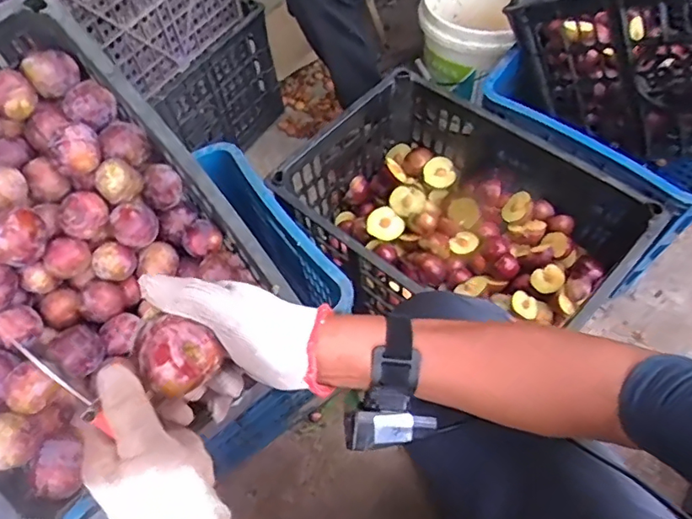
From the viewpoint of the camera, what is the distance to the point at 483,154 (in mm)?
940

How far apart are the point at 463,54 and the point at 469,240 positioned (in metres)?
0.391

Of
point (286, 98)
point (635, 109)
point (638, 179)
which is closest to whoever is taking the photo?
point (638, 179)

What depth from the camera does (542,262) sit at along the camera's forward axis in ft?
2.745

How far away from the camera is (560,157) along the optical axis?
0.821m

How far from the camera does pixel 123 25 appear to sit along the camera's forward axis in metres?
0.822

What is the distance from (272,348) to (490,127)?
2.143 ft

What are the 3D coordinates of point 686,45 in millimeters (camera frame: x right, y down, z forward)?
(445, -280, 708)

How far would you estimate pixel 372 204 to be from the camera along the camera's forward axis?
3.346ft

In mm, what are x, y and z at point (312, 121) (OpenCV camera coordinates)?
(-83, -334, 1260)

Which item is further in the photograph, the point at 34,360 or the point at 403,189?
the point at 403,189

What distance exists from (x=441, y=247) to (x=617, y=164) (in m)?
0.278

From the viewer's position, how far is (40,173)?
0.574 meters

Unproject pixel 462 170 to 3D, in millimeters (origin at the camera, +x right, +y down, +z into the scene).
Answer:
(219, -168, 998)

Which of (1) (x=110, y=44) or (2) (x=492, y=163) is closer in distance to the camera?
(1) (x=110, y=44)

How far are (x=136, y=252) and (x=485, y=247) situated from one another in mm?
543

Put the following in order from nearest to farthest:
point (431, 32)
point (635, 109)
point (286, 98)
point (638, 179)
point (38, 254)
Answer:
point (38, 254) < point (638, 179) < point (635, 109) < point (431, 32) < point (286, 98)

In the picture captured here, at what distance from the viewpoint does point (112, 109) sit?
1.964 feet

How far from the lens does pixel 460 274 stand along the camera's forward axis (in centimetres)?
87.8

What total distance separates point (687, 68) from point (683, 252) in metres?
0.429

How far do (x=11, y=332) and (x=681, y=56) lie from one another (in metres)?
0.904

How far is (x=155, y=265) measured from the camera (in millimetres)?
615

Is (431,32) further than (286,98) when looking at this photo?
No
